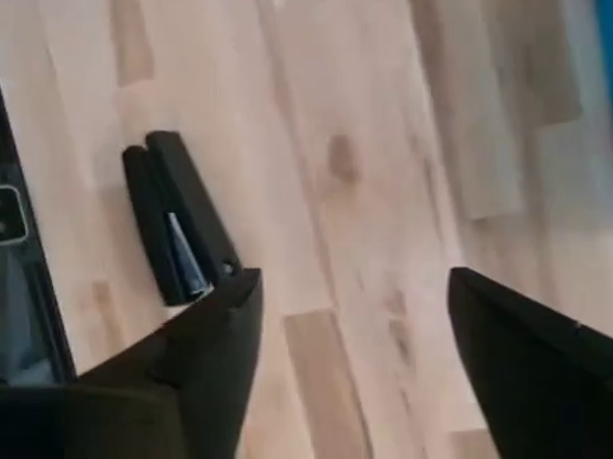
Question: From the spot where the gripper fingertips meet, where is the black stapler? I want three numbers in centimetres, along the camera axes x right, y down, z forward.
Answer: -9.7, 1.3, 19.9

